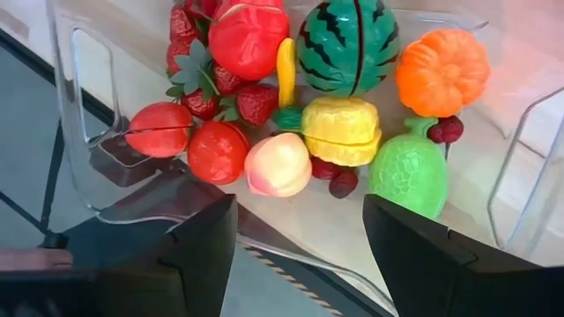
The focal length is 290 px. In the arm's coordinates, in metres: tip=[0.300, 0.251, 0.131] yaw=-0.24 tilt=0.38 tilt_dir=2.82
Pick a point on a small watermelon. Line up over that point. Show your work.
Small watermelon: pixel (347, 39)
Where the gripper would land: (347, 145)
Offset right in the picture ≈ -0.002 m
Offset up in the picture ≈ 0.063 m
Picture right, in the arm's axes = (cos(yaw), sin(yaw)) = (cos(-0.24), sin(-0.24)) = (0.971, -0.238)
Picture up, in the arm's axes = (-sin(yaw), cos(yaw)) = (0.238, 0.971)
Move = offset right * picture right + offset up * picture up = -0.002 * (0.971, -0.238) + 0.063 * (0.238, 0.971) = (0.013, 0.062) m
Goal = tip + move = (0.300, 0.251) + (0.013, 0.062) = (0.313, 0.313) m
Distance to move = sqrt(0.013^2 + 0.062^2) = 0.063 m
Lined up already (within 0.02 m)? 0.063 >= 0.02, so no
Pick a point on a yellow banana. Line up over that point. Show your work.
Yellow banana: pixel (286, 48)
Where the gripper would land: (347, 145)
Offset right in the picture ≈ -0.041 m
Offset up in the picture ≈ 0.059 m
Picture right, in the arm's axes = (cos(yaw), sin(yaw)) = (cos(-0.24), sin(-0.24)) = (0.971, -0.238)
Picture up, in the arm's axes = (-sin(yaw), cos(yaw)) = (0.238, 0.971)
Move = offset right * picture right + offset up * picture up = -0.041 * (0.971, -0.238) + 0.059 * (0.238, 0.971) = (-0.026, 0.067) m
Goal = tip + move = (0.300, 0.251) + (-0.026, 0.067) = (0.274, 0.318) m
Distance to move = sqrt((-0.026)^2 + 0.067^2) = 0.072 m
Lined up already (within 0.02 m)? 0.072 >= 0.02, so no
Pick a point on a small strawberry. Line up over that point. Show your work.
Small strawberry: pixel (204, 108)
Where the gripper would land: (347, 145)
Offset right in the picture ≈ -0.117 m
Offset up in the picture ≈ 0.015 m
Picture right, in the arm's axes = (cos(yaw), sin(yaw)) = (cos(-0.24), sin(-0.24)) = (0.971, -0.238)
Picture up, in the arm's axes = (-sin(yaw), cos(yaw)) = (0.238, 0.971)
Move = offset right * picture right + offset up * picture up = -0.117 * (0.971, -0.238) + 0.015 * (0.238, 0.971) = (-0.110, 0.042) m
Goal = tip + move = (0.300, 0.251) + (-0.110, 0.042) = (0.190, 0.293) m
Distance to move = sqrt((-0.110)^2 + 0.042^2) = 0.118 m
Lined up already (within 0.02 m)? 0.118 >= 0.02, so no
